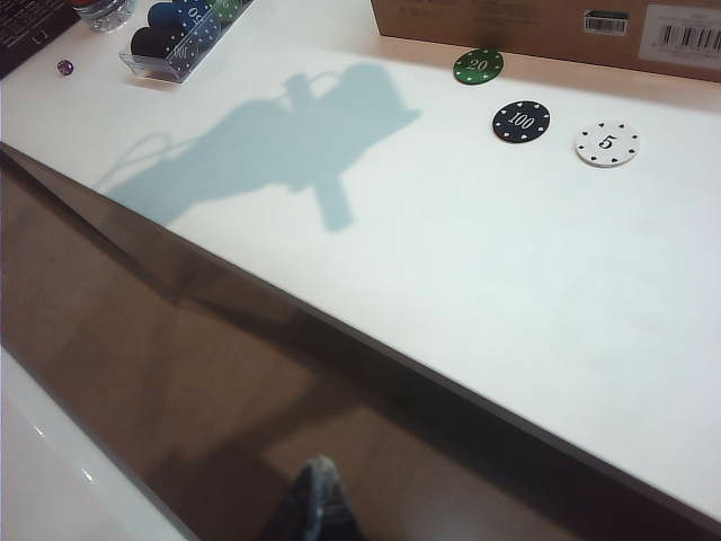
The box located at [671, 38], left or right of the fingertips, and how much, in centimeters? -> right: 19.8
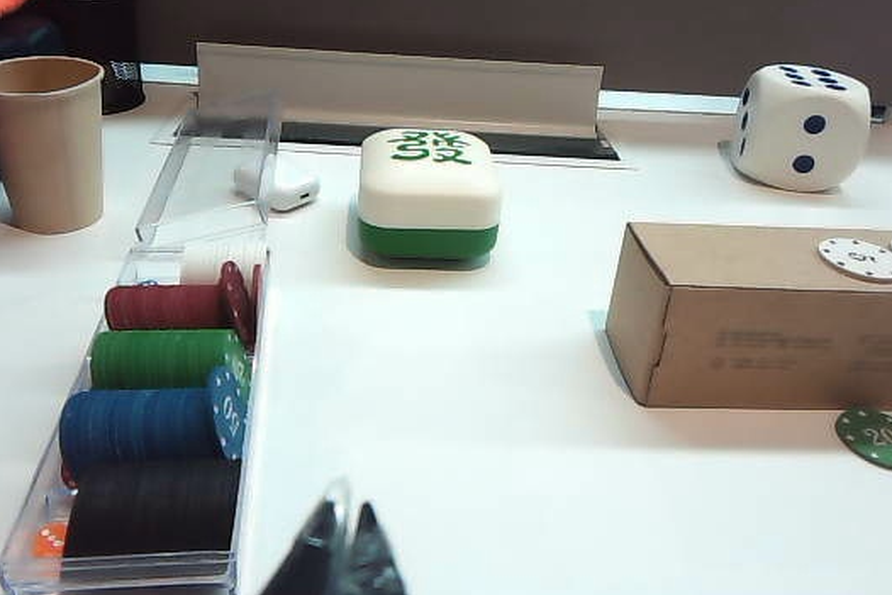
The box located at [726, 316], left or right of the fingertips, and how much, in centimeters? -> right: 14.6
